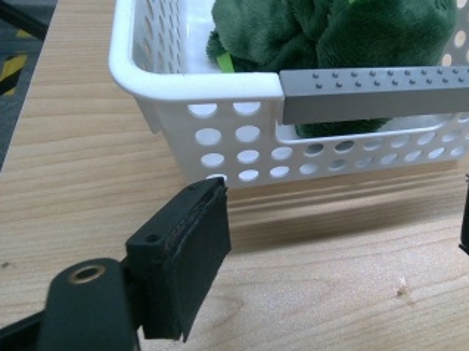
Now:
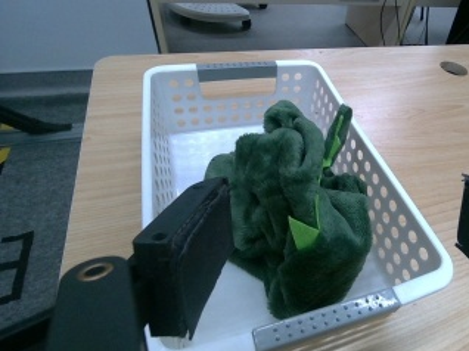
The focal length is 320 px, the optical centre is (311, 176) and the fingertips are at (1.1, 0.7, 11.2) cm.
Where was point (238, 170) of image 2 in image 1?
out of view
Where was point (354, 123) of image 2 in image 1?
out of view
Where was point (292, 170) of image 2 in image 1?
out of view
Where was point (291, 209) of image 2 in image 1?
out of view
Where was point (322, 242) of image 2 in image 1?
out of view
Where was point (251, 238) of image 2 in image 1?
[278, 38]
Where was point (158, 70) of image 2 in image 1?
out of view
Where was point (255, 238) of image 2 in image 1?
[284, 38]
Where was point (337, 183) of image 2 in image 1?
out of view
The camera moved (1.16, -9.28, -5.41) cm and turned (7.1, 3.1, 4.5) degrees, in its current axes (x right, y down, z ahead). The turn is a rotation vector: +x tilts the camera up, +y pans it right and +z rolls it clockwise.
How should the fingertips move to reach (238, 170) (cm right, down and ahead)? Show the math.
Match in image 1: out of view, so can't triangulate
Depth by eye ≈ 23.1 cm
Right of the camera = (x - centre x) · depth / focal length = (238 - 311) · 23.1 / 320 = -5.3 cm
Down from the camera = (y - centre y) · depth / focal length = (170 - 176) · 23.1 / 320 = -0.4 cm
From the fingertips = (right, down, depth) - fingertips = (-5.3, -0.4, 23.1) - (1.1, 0.7, 11.2) = (-6.4, -1.1, 11.9) cm
Is that point where the fingertips would close? no
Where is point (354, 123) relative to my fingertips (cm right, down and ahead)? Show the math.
Match in image 1: out of view, so can't triangulate
Depth by eye ≈ 27.8 cm
Right of the camera = (x - centre x) · depth / focal length = (354 - 311) · 27.8 / 320 = 3.7 cm
Down from the camera = (y - centre y) · depth / focal length = (123 - 176) · 27.8 / 320 = -4.6 cm
From the fingertips = (right, down, depth) - fingertips = (3.7, -4.6, 27.8) - (1.1, 0.7, 11.2) = (2.6, -5.3, 16.6) cm
Is that point where the fingertips would close? no
